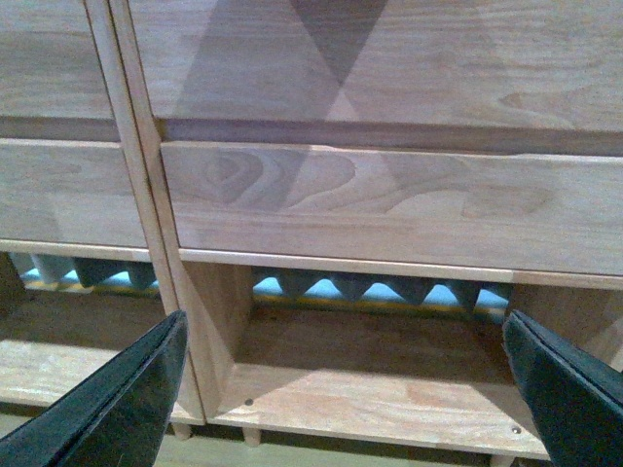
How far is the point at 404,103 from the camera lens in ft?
1.16

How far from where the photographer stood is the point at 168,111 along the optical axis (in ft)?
1.26

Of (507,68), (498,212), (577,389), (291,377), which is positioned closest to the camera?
(577,389)

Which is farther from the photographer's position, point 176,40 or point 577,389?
point 176,40

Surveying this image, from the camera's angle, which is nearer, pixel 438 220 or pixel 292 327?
pixel 438 220

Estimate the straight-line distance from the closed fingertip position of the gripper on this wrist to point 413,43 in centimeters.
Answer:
30.4

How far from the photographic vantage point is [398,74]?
0.34 meters

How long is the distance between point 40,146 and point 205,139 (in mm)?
190

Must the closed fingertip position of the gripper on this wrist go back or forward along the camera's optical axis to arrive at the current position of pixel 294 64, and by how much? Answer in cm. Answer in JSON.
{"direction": "forward", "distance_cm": 24.6}

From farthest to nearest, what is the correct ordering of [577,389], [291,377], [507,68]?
[291,377] > [507,68] > [577,389]

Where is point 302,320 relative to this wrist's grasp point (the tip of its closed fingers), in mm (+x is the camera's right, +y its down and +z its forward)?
(-29, 161, 763)

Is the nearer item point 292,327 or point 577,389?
point 577,389

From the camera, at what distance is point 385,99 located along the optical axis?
35.4 centimetres

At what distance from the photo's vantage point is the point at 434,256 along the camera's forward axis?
0.44 meters

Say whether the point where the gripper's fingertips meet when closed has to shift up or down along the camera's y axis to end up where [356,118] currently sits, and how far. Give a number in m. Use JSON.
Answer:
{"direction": "up", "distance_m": 0.136}

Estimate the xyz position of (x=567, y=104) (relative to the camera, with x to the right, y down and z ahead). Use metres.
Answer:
(0.224, -0.117, 0.338)

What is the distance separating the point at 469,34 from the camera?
0.32 metres

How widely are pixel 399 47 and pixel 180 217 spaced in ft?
0.97

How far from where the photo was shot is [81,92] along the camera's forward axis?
15.19 inches

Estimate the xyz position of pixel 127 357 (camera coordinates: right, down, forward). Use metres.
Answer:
(-0.038, 0.025, 0.079)

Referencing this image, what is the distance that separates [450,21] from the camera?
0.32 m

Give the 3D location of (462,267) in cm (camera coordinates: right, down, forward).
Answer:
(17.3, 3.3, 44.3)

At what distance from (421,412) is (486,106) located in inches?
20.98

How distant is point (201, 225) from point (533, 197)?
0.36m

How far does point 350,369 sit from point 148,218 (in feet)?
1.59

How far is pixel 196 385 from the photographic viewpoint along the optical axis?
0.60 m

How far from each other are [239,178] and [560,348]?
14.62 inches
